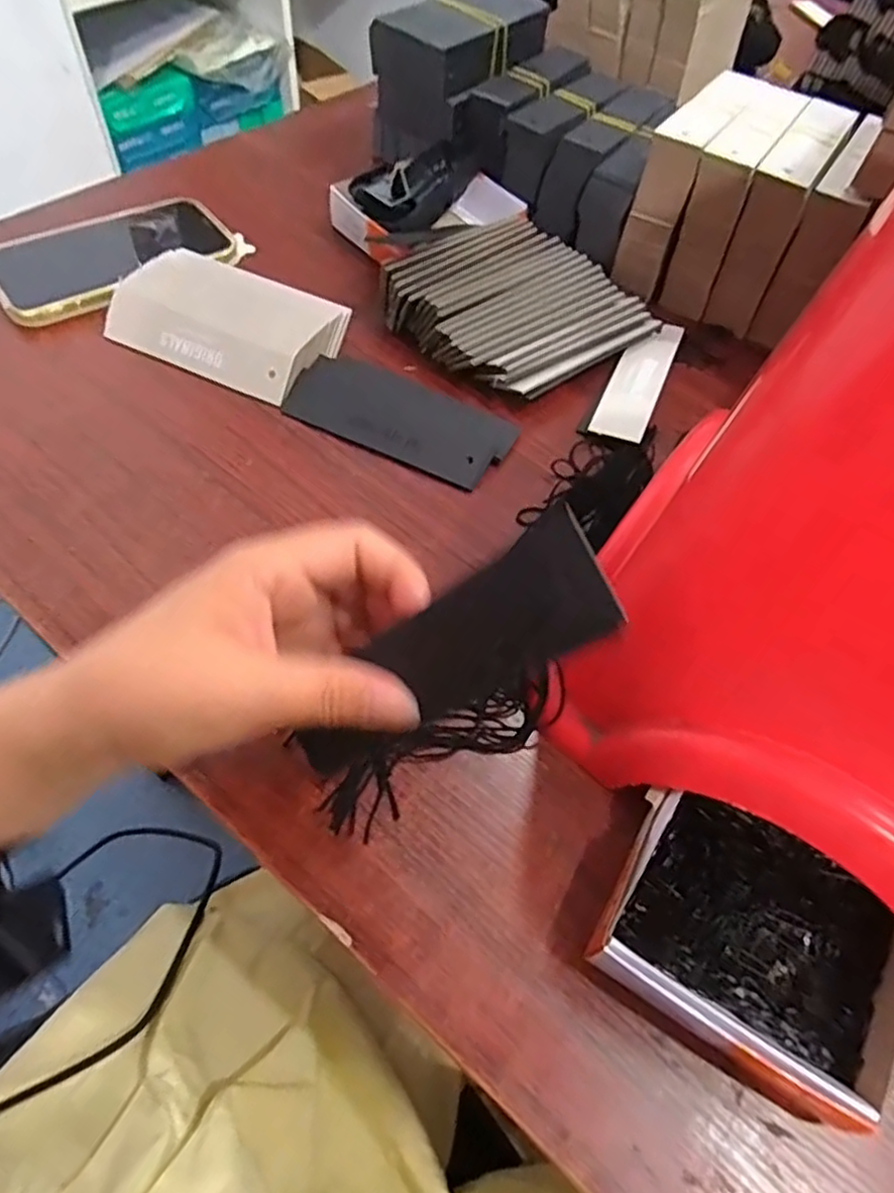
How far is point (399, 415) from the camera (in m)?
0.406
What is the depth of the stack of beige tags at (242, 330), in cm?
43.7
